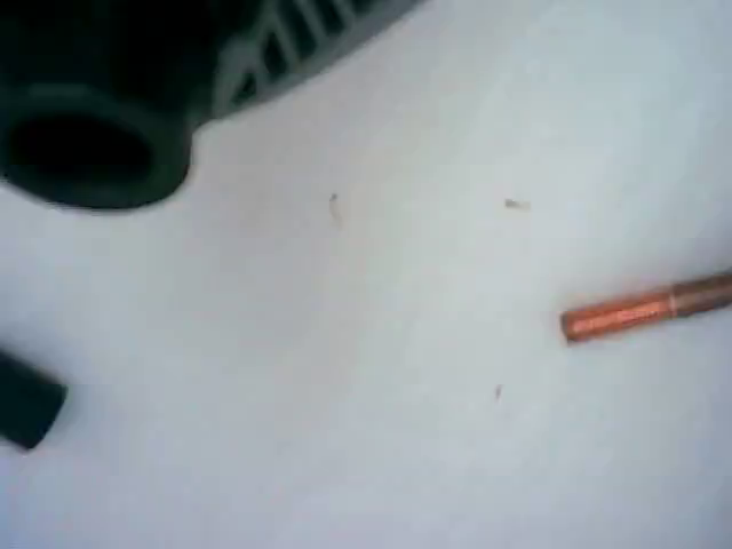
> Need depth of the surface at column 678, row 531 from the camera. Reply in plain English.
About 21.0 cm.
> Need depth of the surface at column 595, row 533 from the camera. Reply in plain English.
About 21.1 cm.
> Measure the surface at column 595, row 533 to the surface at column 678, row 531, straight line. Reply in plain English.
Best guess: 3.4 cm.
